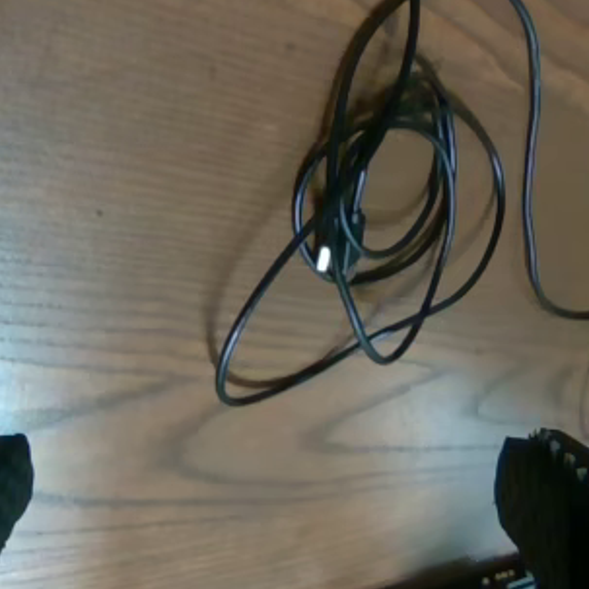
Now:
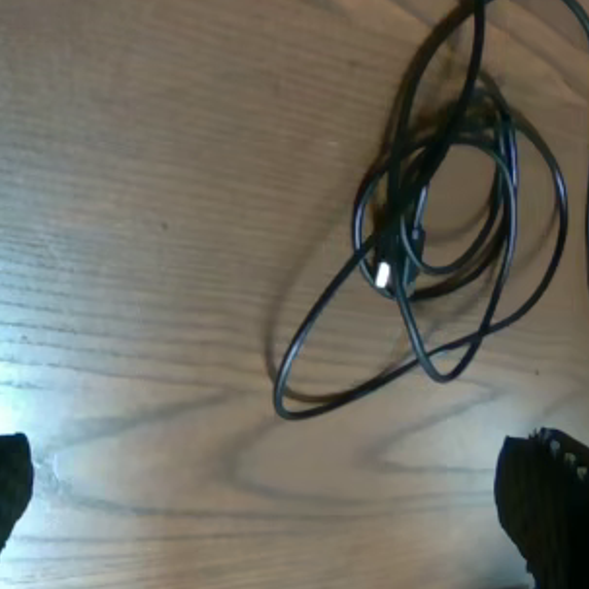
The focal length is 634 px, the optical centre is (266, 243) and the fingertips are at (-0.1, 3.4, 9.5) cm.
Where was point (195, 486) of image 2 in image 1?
[139, 475]
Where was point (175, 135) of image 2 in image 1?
[109, 119]
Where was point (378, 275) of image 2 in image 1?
[318, 259]
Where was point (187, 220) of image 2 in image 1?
[123, 206]
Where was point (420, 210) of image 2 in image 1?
[359, 194]
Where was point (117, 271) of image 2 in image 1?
[51, 259]
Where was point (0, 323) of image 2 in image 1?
out of view
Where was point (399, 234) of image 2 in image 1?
[339, 218]
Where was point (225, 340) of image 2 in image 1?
[165, 328]
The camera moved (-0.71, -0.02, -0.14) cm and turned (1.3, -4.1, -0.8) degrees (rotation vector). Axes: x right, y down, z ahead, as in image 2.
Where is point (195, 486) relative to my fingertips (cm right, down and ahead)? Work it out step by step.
In image 1: (139, 475)
Lens distortion: small
Corrected for the turn = (139, 475) rotated by (-1.3, 4.1, 0.8) degrees = (181, 487)
Shift in x = 181 - 195 = -14 px
Pixels from centre = 181 - 266 = -85 px
Depth = (focal length * move right - pixels from centre * move ahead) / shift = (634 * (-0.71) - (-85) * (-0.14)) / (-14) = (-450.14 - 11.9) / (-14) = -462.04 / (-14) = 33.0 cm
Right of the camera = (x - centre x) * depth / focal length = (195 - 266) * 33.0 / 634 = -3.7 cm
Down from the camera = (y - centre y) * depth / focal length = (486 - 243) * 33.0 / 634 = 12.6 cm
Offset = (right, down, depth) - fingertips = (-3.7, 12.6, 33.0) - (-0.1, 3.4, 9.5) = (-3.6, 9.2, 23.5) cm
Is that point where the fingertips would close? no
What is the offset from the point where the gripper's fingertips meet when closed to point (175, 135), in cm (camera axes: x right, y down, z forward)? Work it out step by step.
In image 1: (109, 119)
Lens distortion: small, but the parallax is too slight for a reliable depth
Depth ~ 25.1 cm
Right of the camera = (x - centre x) * depth / focal length = (175 - 266) * 25.1 / 634 = -3.6 cm
Down from the camera = (y - centre y) * depth / focal length = (135 - 243) * 25.1 / 634 = -4.3 cm
Offset = (right, down, depth) - fingertips = (-3.6, -4.3, 25.1) - (-0.1, 3.4, 9.5) = (-3.5, -7.7, 15.6) cm
Is that point where the fingertips would close? no
